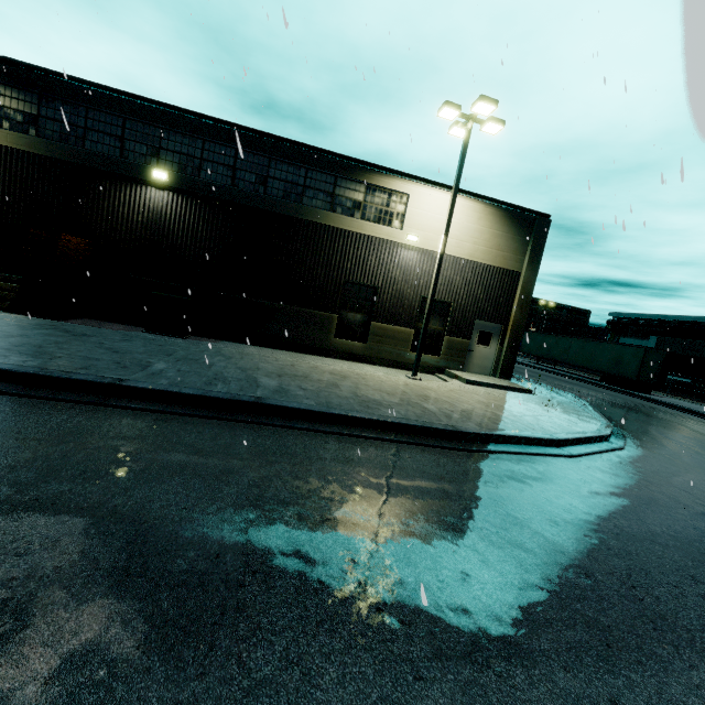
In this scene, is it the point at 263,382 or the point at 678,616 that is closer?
the point at 678,616

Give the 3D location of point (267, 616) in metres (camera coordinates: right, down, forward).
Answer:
(-0.61, 1.89, 2.53)

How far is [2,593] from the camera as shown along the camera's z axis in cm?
232

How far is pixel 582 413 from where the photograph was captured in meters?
12.8

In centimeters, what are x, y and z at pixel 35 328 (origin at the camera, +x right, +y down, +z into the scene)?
(-790, -59, 880)

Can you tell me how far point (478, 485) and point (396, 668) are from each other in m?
3.59

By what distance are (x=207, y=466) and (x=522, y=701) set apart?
369 cm

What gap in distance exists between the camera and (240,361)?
9.64m

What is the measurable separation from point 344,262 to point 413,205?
3.81 m

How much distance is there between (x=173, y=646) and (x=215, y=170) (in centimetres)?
1479

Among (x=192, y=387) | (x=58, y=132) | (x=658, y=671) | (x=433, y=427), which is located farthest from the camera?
(x=58, y=132)

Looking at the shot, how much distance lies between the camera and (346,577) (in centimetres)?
304

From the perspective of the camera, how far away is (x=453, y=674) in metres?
2.38

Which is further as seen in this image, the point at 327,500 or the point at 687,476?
the point at 687,476

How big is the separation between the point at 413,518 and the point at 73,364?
6619 millimetres

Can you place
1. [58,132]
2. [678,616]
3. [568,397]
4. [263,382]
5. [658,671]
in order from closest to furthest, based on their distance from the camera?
[658,671] < [678,616] < [263,382] < [58,132] < [568,397]

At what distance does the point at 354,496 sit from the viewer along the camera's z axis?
441 cm

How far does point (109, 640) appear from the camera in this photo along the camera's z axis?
84.8 inches

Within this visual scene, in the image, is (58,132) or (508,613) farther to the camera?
(58,132)

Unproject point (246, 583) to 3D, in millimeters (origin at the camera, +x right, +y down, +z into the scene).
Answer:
(-835, 1813, 2770)

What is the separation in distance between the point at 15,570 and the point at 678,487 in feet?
35.0

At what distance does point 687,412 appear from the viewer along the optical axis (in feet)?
73.5

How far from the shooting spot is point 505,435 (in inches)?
306
